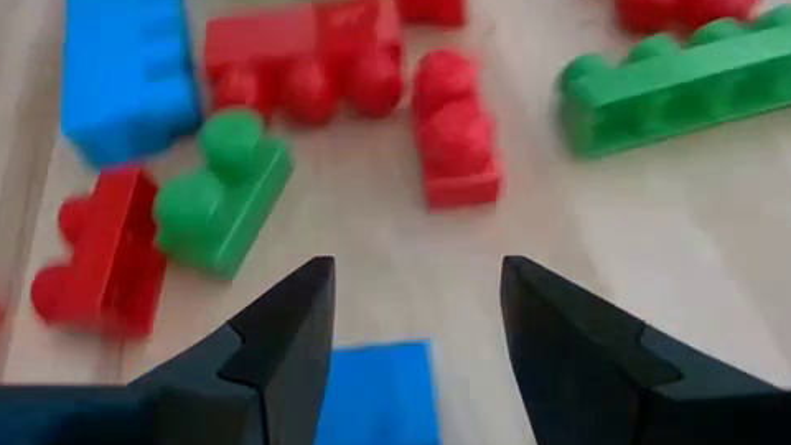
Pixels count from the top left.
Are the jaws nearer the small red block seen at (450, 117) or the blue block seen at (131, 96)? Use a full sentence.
Of the small red block seen at (450, 117) and the blue block seen at (131, 96), the one closer to the gripper's fingertips is the small red block.
